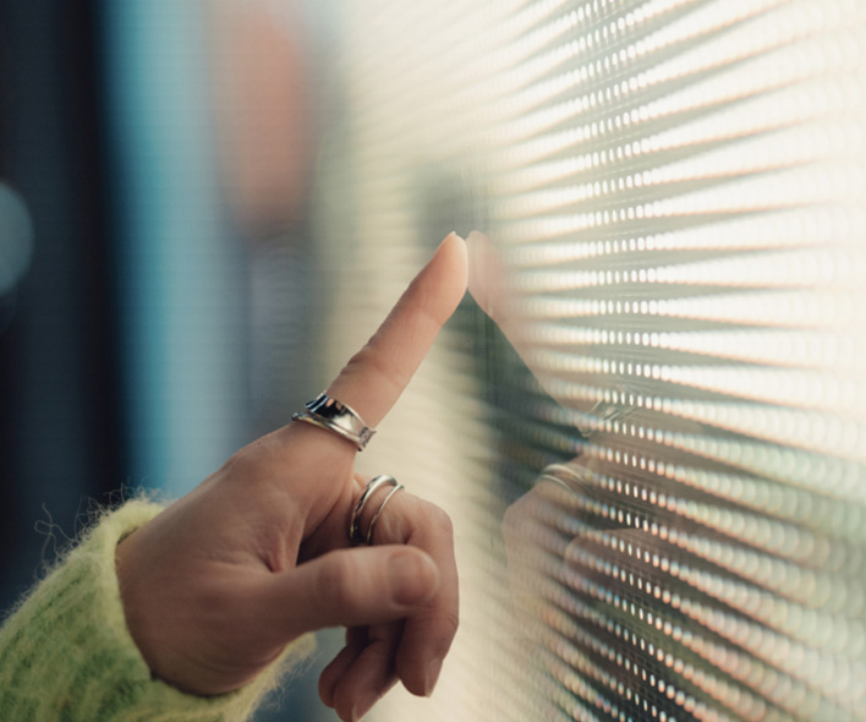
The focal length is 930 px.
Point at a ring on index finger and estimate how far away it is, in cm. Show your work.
Pixel: (336, 420)
Endpoints: (305, 404), (372, 437)
Apparent size = √((372 - 305)² + (437 - 404)²) = 75 px
Real size ≈ 2.0 cm
Distance = focal length × real size / apparent size = 930 × 2.0 / 75 = 24.8 cm
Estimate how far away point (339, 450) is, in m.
0.249
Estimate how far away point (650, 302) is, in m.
0.224
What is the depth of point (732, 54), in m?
0.196
